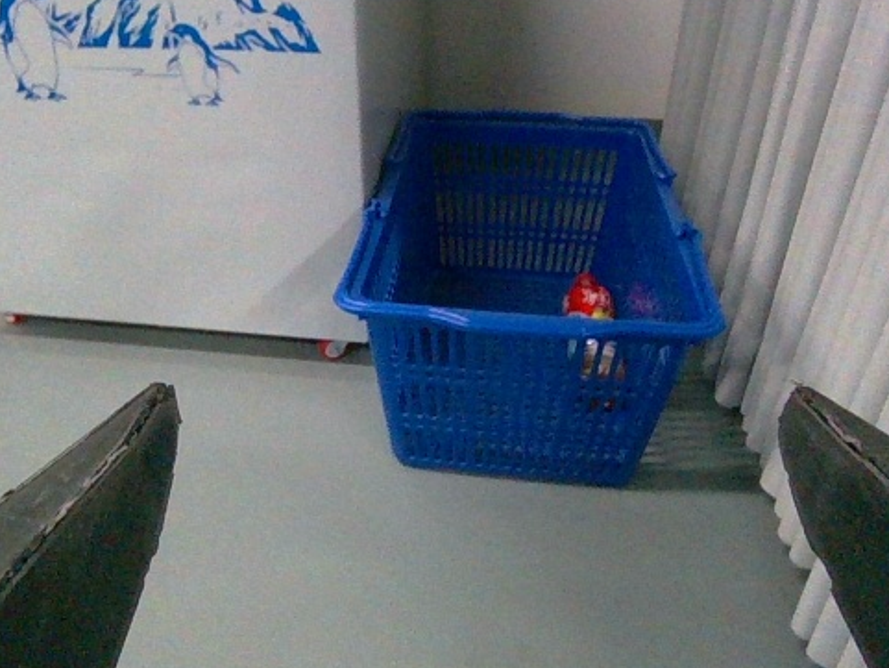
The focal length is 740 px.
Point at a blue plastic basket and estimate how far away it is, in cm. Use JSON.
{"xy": [496, 206], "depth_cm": 104.1}
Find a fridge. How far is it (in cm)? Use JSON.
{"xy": [143, 6], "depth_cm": 69.8}
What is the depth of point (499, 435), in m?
0.76
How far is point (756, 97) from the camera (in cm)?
81.1
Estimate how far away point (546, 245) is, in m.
1.06
